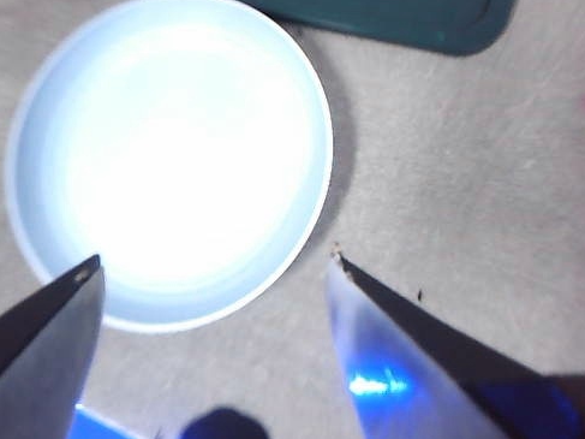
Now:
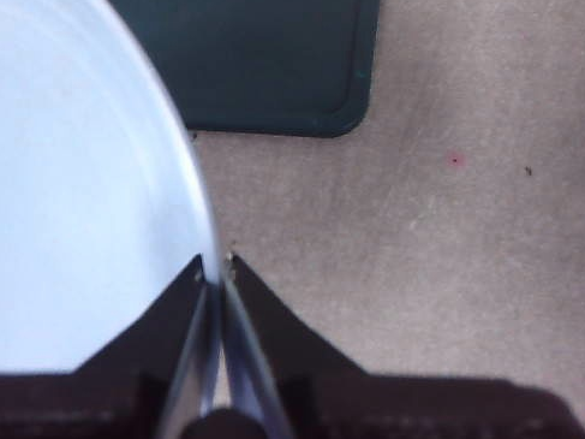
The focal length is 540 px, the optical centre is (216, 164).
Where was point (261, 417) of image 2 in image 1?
on the gripper
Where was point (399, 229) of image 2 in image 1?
[513, 166]
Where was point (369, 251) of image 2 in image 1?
[475, 184]
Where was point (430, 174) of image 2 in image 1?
[560, 114]
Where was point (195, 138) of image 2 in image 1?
[299, 35]
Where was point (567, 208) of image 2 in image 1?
out of view
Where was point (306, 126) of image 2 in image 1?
[430, 40]
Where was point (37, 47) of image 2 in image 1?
out of view
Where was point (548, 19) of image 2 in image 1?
out of view
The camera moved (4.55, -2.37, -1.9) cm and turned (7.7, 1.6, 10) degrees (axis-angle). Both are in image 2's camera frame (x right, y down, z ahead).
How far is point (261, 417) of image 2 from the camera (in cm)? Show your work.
Match in image 1: it moves with the camera, so can't triangulate
Depth by eye ≈ 8.6 cm
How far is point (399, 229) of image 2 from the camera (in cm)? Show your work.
Match in image 1: (513, 166)
Lens distortion: small
Corrected for the turn = (513, 166) rotated by (-7.7, -1.6, -10) degrees = (497, 188)
Parallax in x = 497 − 399 = 98 px
Pixels from centre = 497 − 216 = 281 px
Depth = (focal length × move right − pixels from centre × move ahead) / parallax = (540 × 4.55 − 281 × (-1.9)) / 98 = (2457 − (-533.9)) / 98 = 2990.9 / 98 = 30.5 cm
